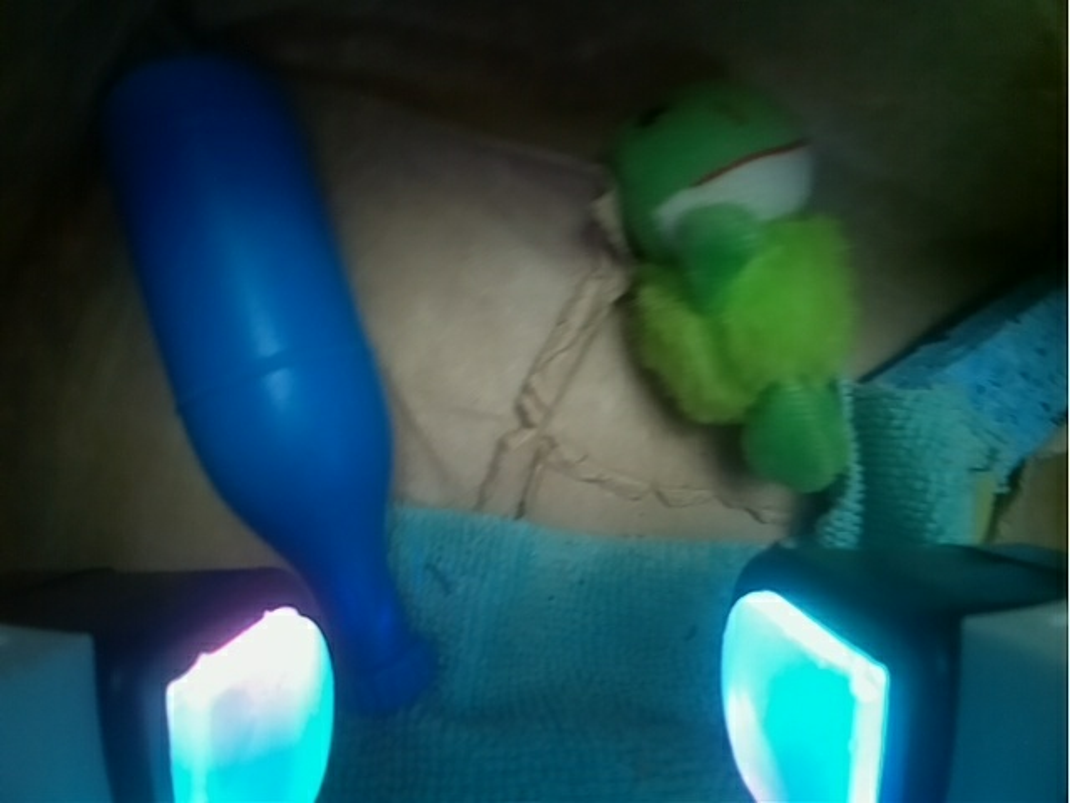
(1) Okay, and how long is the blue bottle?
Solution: 11.4 centimeters
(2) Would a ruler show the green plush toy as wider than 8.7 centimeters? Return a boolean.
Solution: false
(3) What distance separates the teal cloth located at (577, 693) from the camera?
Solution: 9.7 centimeters
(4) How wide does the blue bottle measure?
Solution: 3.2 centimeters
